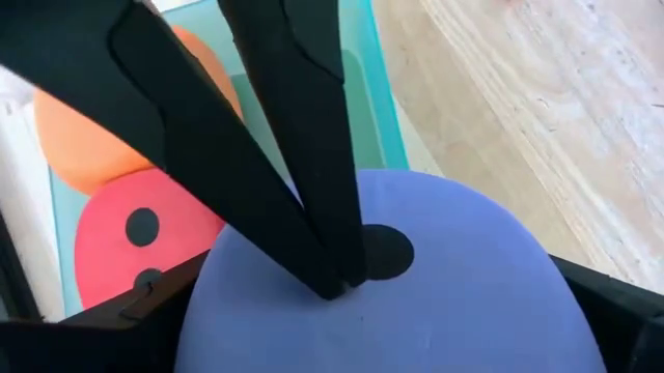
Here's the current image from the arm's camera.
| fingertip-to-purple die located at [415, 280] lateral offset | 8 millimeters right |
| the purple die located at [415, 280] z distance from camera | 76 millimeters |
